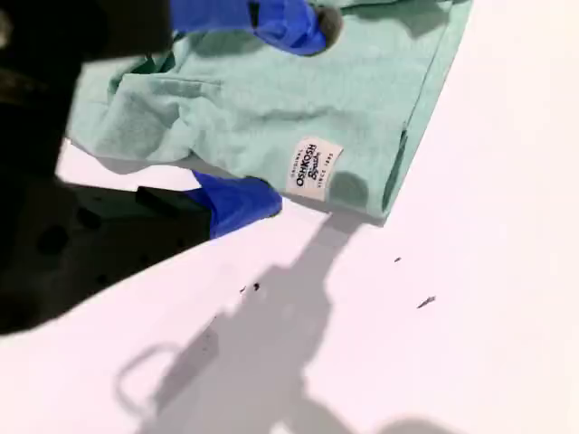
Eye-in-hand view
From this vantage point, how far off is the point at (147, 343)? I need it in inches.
Approximately 7.1 inches.
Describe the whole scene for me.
A dark gripper with blue-covered tips reaches in from the left over a light green piece of fabric with a small pale label. The fabric lies on a white surface that has a few dark marks on it. A grey shadow falls across the lower part of the view.
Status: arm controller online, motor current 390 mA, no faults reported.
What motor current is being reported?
The motor current is reported as 390 mA.
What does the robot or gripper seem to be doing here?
It seems to be handling a piece of clothing or cloth on a white surface, perhaps to fold or move it.
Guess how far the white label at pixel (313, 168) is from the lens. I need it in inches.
Approximately 6.3 inches.
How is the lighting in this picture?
Bright, with soft grey shadows
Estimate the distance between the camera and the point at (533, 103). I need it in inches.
Approximately 5.9 inches.
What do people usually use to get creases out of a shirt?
An iron or a steamer
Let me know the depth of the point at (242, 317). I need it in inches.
Approximately 6.6 inches.
